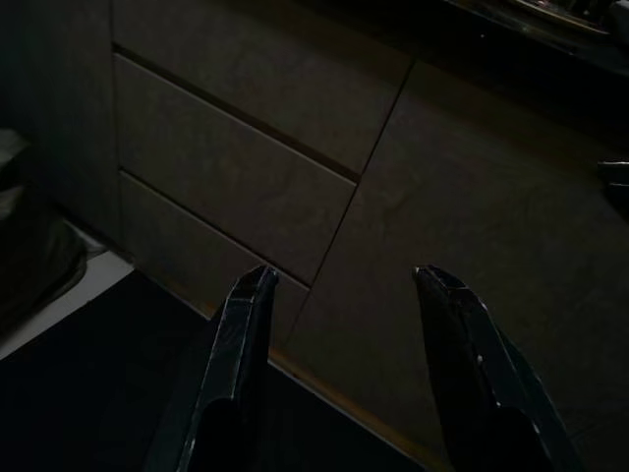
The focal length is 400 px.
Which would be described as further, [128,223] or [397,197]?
[128,223]

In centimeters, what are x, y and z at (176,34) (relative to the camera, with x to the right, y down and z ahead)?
(-20.8, -29.4, 59.8)

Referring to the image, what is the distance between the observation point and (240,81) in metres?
0.587

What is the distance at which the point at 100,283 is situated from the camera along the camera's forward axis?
975 millimetres

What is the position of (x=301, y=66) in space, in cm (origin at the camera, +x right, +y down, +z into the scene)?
(-1.9, -21.9, 53.1)

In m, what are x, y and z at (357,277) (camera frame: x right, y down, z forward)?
(0.070, 0.078, 0.672)

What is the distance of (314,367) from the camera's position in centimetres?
86.7

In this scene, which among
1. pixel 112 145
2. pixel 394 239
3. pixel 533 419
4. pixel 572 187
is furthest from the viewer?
pixel 112 145

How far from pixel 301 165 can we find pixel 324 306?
0.277 meters

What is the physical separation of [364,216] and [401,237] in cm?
6.4

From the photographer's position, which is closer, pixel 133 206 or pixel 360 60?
pixel 360 60

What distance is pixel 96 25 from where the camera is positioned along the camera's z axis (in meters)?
0.662

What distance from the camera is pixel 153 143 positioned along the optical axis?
2.423 ft

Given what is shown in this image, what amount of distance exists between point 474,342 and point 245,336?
0.145ft

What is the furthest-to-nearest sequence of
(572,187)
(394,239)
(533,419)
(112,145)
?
(112,145) → (394,239) → (572,187) → (533,419)

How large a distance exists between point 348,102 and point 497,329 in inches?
19.18

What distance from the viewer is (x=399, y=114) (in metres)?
0.506

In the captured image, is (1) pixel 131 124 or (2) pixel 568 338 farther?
(1) pixel 131 124

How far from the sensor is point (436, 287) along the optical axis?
95 mm

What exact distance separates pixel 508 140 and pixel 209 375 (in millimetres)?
480

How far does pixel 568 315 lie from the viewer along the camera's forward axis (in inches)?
21.28

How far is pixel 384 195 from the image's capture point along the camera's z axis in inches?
22.52

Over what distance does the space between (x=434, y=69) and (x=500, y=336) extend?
0.447 metres
